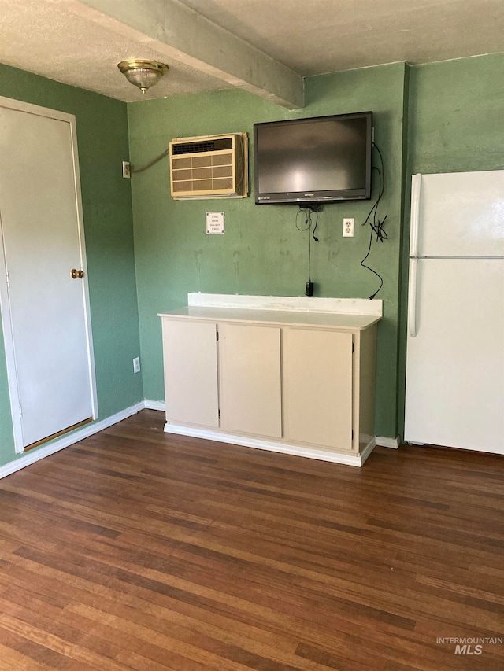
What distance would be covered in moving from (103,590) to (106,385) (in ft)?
6.86

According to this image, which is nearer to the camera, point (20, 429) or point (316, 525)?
point (316, 525)

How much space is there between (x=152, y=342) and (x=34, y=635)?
266 cm

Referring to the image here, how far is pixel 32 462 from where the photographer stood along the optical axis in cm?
352

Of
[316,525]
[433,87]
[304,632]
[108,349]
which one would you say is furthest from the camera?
[108,349]

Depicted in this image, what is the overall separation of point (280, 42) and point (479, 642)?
2.89 m

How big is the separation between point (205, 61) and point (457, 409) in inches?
98.9

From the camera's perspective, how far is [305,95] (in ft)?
11.6

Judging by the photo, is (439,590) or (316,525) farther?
(316,525)

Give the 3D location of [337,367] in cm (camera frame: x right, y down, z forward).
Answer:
(53, 20, 328)

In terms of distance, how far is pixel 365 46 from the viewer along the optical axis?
2.94m

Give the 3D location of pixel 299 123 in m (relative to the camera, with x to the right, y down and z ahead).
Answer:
(0.30, -1.33, 3.35)

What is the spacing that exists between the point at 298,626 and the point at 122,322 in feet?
9.34

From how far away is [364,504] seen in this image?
287cm

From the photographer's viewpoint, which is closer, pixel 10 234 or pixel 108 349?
pixel 10 234

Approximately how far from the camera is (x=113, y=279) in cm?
416

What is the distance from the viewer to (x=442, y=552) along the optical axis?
7.94ft

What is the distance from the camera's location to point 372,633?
1957 millimetres

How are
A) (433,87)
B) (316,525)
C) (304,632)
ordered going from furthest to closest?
(433,87) > (316,525) > (304,632)

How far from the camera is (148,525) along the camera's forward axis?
272 cm

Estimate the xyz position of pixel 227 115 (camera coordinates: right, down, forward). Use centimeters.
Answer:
(-17, -158, 380)

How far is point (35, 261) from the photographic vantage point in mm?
3467

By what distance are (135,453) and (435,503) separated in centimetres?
195
